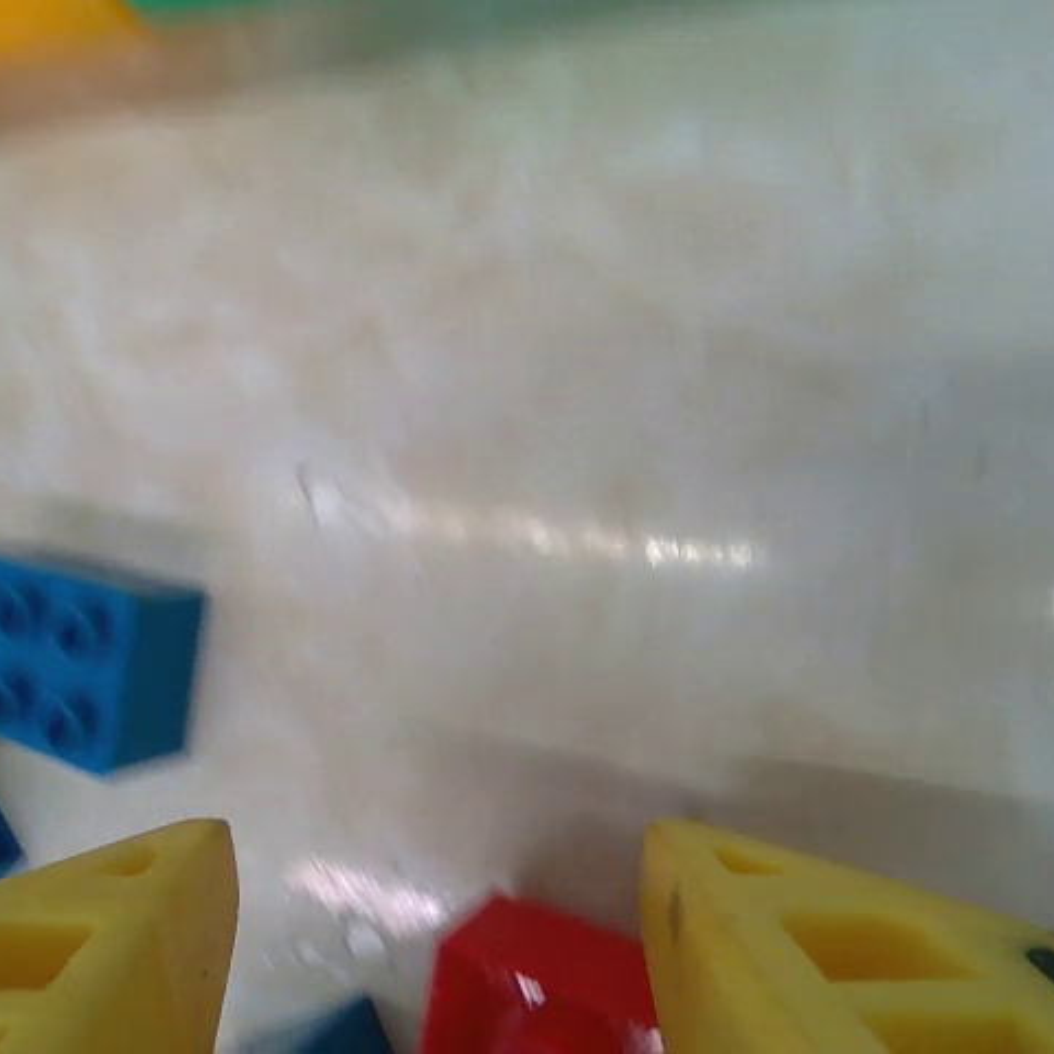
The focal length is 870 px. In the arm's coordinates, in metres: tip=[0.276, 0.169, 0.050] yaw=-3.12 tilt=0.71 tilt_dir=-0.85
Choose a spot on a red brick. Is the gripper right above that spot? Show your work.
Red brick: pixel (539, 993)
Going straight down, the gripper lands at: (560, 793)
Offset right in the image ≈ 0.004 m
Offset up in the image ≈ -0.019 m
Image right, in the arm's axes = (cos(yaw), sin(yaw)) = (cos(-3.12), sin(-3.12)) = (-1.000, -0.022)
Image up, in the arm's axes = (-sin(yaw), cos(yaw)) = (0.022, -1.000)
Move = offset right × image right + offset up × image up = 0.004 × (-1.000, -0.022) + (-0.019) × (0.022, -1.000) = (-0.004, 0.019) m
Goal = tip + move = (0.276, 0.169) + (-0.004, 0.019) = (0.272, 0.188) m
Length of the move = √((-0.004)² + 0.019²) = 0.019 m
Lined up (within 0.02 m)? 0.019 < 0.02, so yes
